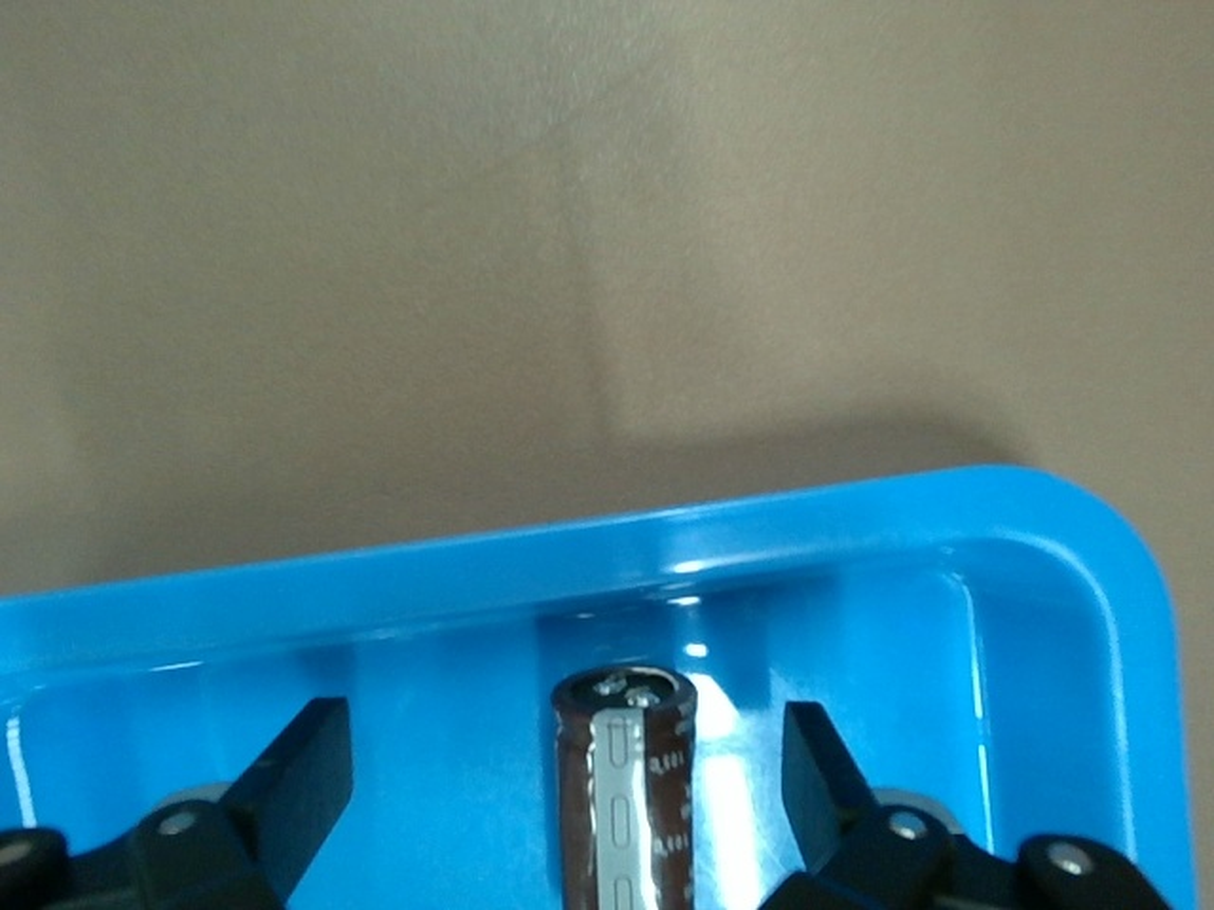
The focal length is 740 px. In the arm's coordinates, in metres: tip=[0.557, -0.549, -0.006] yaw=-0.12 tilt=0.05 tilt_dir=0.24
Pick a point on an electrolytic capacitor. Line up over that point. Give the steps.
Electrolytic capacitor: at (623, 785)
Spot straight below the gripper: (566, 740)
Gap right in the picture: about 0.011 m
Gap up in the picture: about 0.006 m (as if seen from straight overhead; perspective puts the point's pixel below the landing spot)
Picture right, in the arm's axes = (cos(yaw), sin(yaw)) = (cos(-0.12), sin(-0.12)) = (0.993, -0.120)
Picture up, in the arm's axes = (-sin(yaw), cos(yaw)) = (0.120, 0.993)
Move = gap right * picture right + gap up * picture up = 0.011 * (0.993, -0.120) + 0.006 * (0.120, 0.993) = (0.012, 0.005) m
New position = tip + move = (0.557, -0.549) + (0.012, 0.005) = (0.569, -0.544) m
Distance to move = sqrt(0.012^2 + 0.005^2) = 0.013 m
Lined up before moving (within 0.02 m)? 0.013 < 0.02, so yes
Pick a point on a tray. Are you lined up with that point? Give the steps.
Tray: at (797, 531)
Spot straight below the gripper: (566, 740)
Gap right in the picture: about 0.043 m
Gap up in the picture: about 0.052 m
Picture right, in the arm's axes = (cos(yaw), sin(yaw)) = (cos(-0.12), sin(-0.12)) = (0.993, -0.120)
Picture up, in the arm's axes = (-sin(yaw), cos(yaw)) = (0.120, 0.993)
Move = gap right * picture right + gap up * picture up = 0.043 * (0.993, -0.120) + 0.052 * (0.120, 0.993) = (0.049, 0.046) m
New position = tip + move = (0.557, -0.549) + (0.049, 0.046) = (0.606, -0.503) m
Distance to move = sqrt(0.049^2 + 0.046^2) = 0.067 m
Lined up (within 0.02 m)? 0.067 >= 0.02, so no
